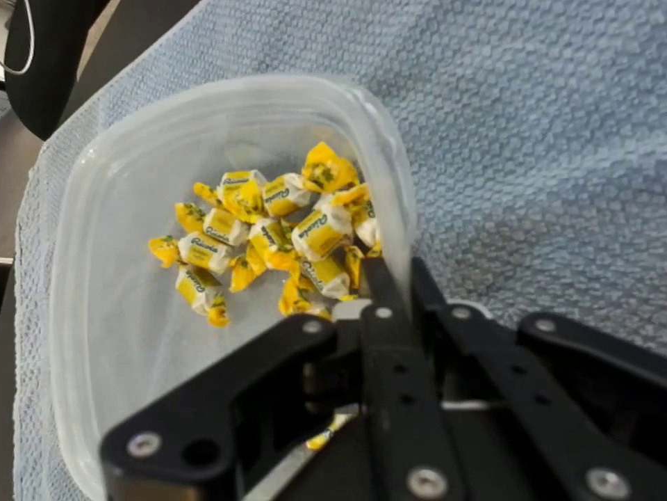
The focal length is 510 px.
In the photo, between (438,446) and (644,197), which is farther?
(644,197)

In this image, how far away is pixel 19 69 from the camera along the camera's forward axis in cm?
135.4

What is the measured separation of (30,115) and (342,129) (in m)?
1.426

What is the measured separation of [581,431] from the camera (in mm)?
82

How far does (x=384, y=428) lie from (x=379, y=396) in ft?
0.033

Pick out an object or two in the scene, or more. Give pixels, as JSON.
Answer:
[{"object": "clear bowl", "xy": [118, 306]}]

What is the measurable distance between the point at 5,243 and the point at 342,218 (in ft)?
10.648

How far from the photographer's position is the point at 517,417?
3.46 inches

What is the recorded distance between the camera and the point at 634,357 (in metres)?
0.112

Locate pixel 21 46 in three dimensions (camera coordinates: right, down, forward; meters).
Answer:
(-0.845, -0.552, 1.336)

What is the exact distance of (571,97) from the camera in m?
0.175

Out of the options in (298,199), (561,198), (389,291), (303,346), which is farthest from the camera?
(298,199)

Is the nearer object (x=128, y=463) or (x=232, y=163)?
(x=128, y=463)

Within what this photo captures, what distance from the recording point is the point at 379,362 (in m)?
0.102

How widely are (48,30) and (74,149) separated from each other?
1059mm

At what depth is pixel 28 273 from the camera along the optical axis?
447 millimetres

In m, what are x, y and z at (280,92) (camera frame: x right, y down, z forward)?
(-0.021, -0.063, 0.203)

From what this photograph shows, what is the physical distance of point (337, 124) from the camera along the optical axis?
0.657 ft
